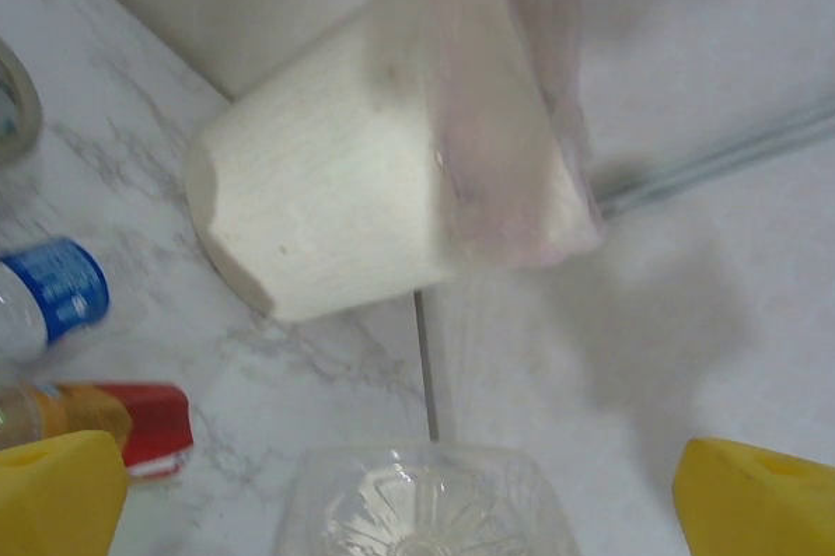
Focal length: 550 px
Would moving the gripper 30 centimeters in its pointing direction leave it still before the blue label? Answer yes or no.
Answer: No
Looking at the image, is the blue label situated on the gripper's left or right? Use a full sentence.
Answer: To bring the tool in line with the blue label, nudge it left.
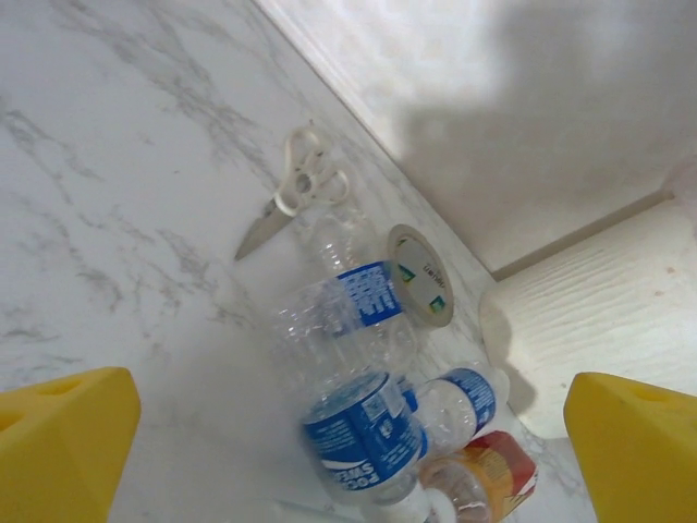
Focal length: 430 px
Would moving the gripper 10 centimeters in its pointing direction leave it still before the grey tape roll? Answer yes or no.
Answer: Yes
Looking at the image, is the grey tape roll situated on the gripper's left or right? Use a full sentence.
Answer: To bring the tool in line with the grey tape roll, nudge it right.
